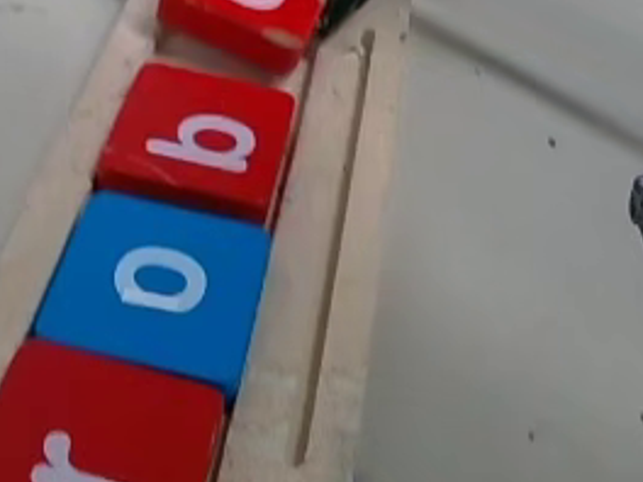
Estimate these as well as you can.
### check: width of the blue block at (x=159, y=286) < 1 cm? Return a boolean.
false

### In this picture, how far from the camera is the blue block at (x=159, y=286) (cm)?
around 14.9 cm

